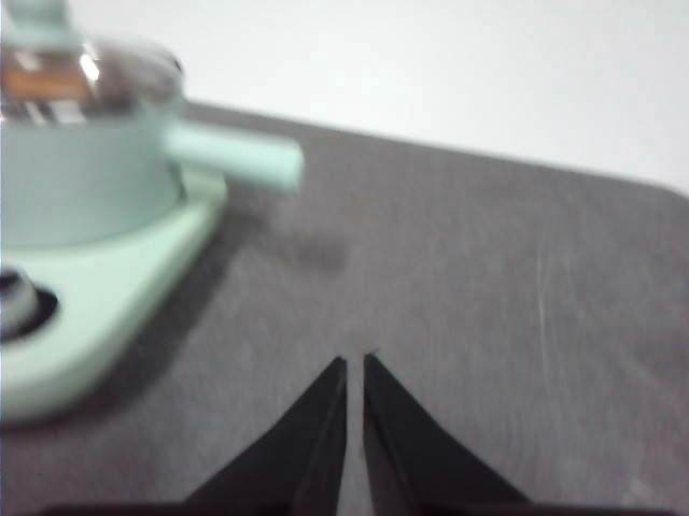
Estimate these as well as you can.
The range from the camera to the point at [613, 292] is 44.3 cm.
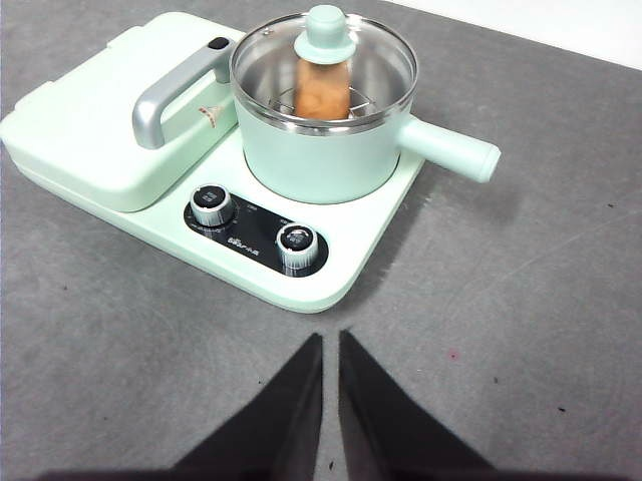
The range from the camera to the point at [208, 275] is 42.1 cm.
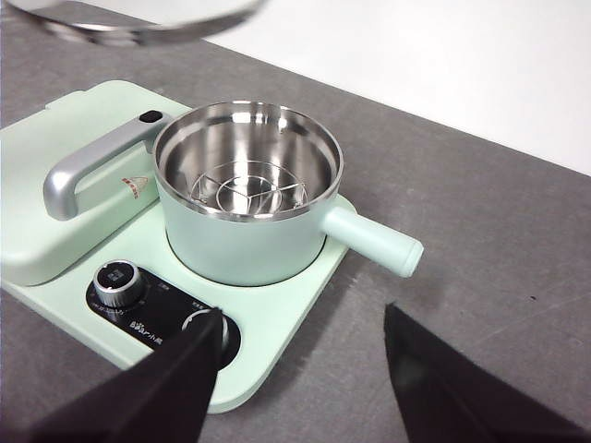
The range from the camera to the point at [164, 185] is 31.0 cm.
